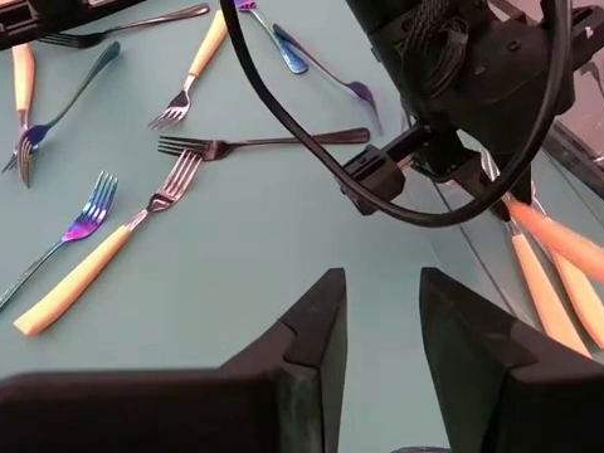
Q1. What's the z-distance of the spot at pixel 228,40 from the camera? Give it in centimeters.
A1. Around 51.4 centimeters.

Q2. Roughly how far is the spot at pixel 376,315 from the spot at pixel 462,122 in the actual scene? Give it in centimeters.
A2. Around 16.5 centimeters.

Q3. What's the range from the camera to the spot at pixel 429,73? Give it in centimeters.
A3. Around 21.7 centimeters.

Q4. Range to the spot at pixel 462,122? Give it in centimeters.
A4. Around 22.2 centimeters.

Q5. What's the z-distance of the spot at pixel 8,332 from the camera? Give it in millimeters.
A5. Around 348 millimeters.

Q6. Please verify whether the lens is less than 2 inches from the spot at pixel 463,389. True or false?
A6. False.

